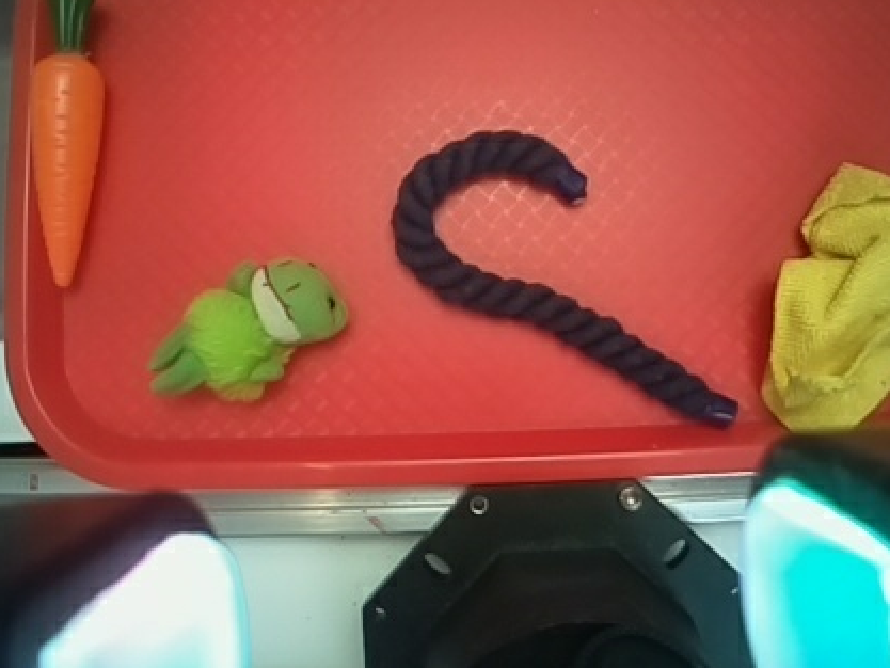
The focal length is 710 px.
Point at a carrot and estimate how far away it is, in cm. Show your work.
Pixel: (67, 152)
Edge pixels: (30, 133), (101, 133)
Apparent size = 101 − 30 = 71 px
Physical size ≈ 2.9 cm
Distance from the camera = focal length × physical size / apparent size = 710 × 2.9 / 71 = 29.0 cm
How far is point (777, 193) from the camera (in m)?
0.311
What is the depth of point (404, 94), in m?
0.309
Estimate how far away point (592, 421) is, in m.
0.300
